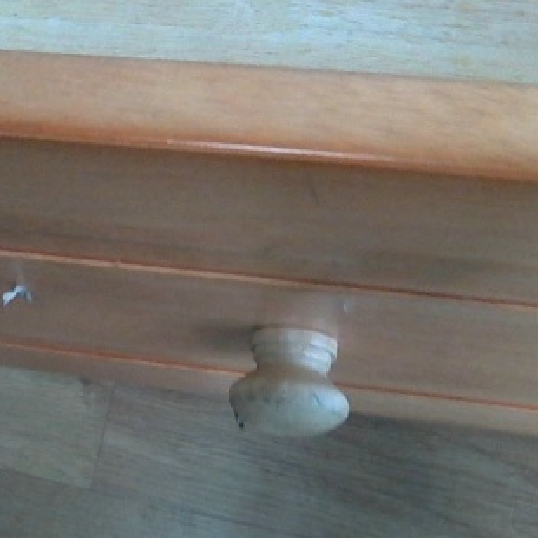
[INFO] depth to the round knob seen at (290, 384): 13.5 centimetres
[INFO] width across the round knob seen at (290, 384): 1.9 centimetres
